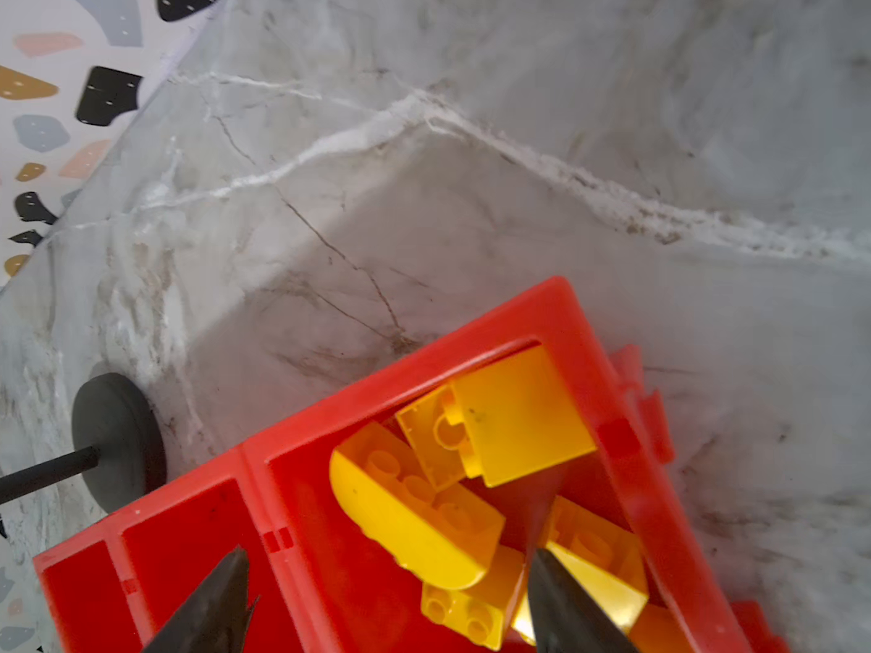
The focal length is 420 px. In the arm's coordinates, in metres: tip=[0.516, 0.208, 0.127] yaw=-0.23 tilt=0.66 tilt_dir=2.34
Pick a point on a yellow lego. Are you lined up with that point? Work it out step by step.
Yellow lego: pixel (436, 529)
Going straight down, the gripper lands at: (513, 435)
Error right in the picture ≈ -0.013 m
Error up in the picture ≈ -0.022 m
Picture right, in the arm's axes = (cos(yaw), sin(yaw)) = (cos(-0.23), sin(-0.23)) = (0.974, -0.228)
Picture up, in the arm's axes = (-sin(yaw), cos(yaw)) = (0.228, 0.974)
Move = error right × picture right + error up × picture up = -0.013 × (0.974, -0.228) + (-0.022) × (0.228, 0.974) = (-0.018, -0.018) m
New position = tip + move = (0.516, 0.208) + (-0.018, -0.018) = (0.498, 0.190) m
Length of the move = √((-0.018)² + (-0.018)²) = 0.025 m
Lined up (within 0.02 m)? 0.025 ≥ 0.02, so no
